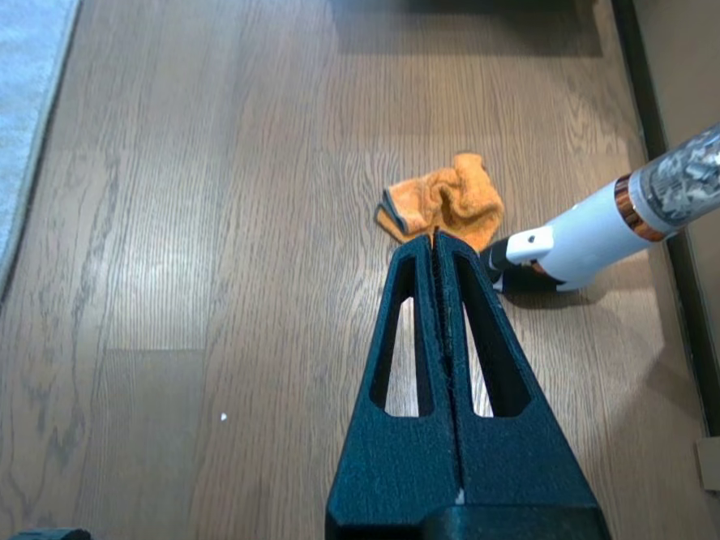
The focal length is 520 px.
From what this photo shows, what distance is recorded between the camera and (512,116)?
807mm

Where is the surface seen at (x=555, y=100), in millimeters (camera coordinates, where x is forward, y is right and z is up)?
(817, 314, 272)

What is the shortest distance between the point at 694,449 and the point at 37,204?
93.3 cm

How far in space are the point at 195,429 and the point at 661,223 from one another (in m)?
0.567

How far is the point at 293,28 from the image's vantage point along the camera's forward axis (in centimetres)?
87.0

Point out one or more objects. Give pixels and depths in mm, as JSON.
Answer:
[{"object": "orange cloth", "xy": [442, 199], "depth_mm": 708}]

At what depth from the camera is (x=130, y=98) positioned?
82.3 centimetres

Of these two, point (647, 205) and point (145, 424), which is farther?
point (145, 424)

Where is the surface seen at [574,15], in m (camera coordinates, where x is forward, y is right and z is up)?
(0.884, 0.374, 0.445)

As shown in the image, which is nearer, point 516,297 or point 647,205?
point 647,205

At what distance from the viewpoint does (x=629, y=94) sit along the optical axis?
0.823m

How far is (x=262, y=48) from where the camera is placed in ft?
2.803

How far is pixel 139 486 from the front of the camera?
24.58 inches

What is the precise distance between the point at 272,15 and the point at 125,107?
0.927 ft

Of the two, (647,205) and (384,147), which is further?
(384,147)

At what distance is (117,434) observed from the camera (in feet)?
2.120

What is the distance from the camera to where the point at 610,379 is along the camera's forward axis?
65.4 cm

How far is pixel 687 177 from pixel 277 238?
49.8 centimetres
